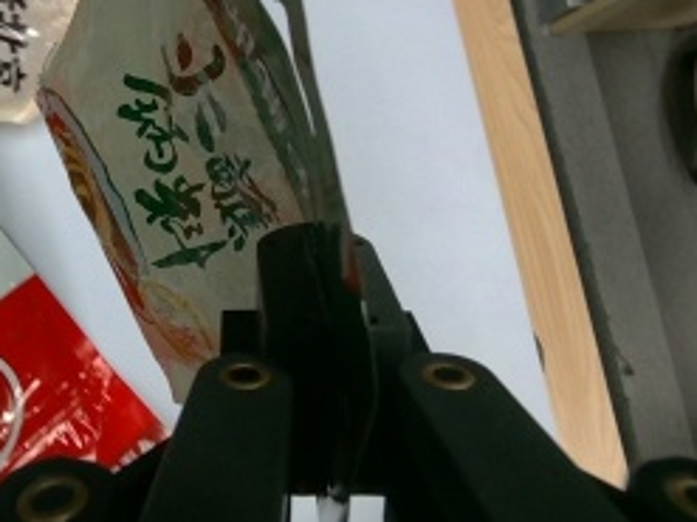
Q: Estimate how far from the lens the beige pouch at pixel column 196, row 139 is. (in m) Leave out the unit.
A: 0.117
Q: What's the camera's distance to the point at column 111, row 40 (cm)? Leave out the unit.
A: 12.2
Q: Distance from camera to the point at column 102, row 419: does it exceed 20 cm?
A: Yes
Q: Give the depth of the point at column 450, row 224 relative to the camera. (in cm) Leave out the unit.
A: 41.1
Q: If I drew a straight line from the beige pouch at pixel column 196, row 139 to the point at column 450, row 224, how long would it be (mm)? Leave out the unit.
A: 309
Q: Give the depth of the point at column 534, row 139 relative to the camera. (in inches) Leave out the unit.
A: 19.7
